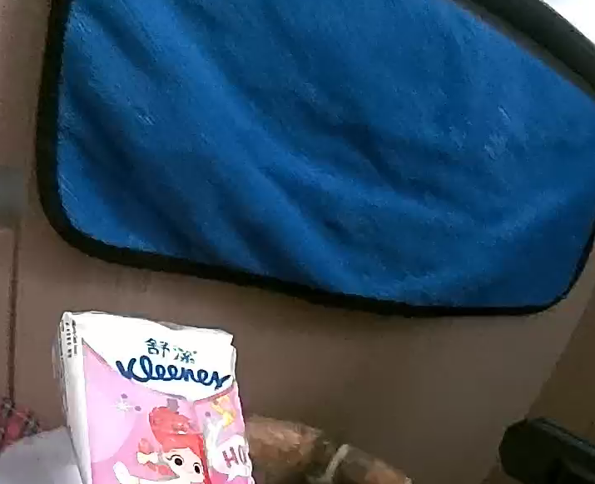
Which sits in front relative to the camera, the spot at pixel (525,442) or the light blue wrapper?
I can't spot any light blue wrapper.
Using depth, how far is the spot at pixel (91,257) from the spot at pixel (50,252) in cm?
The segment joining the spot at pixel (91,257) and the spot at pixel (50,252) has a length of 2.0 centimeters.
